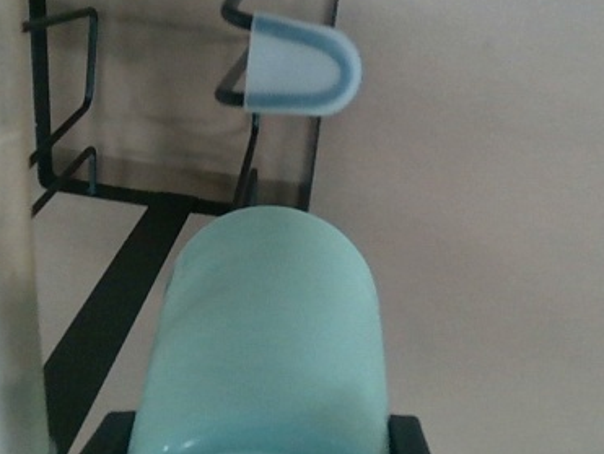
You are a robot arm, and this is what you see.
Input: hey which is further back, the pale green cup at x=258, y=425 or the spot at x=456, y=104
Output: spot at x=456, y=104
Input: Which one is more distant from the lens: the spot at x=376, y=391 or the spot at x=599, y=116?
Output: spot at x=599, y=116
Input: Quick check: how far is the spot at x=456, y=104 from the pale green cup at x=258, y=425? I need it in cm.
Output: 20.0
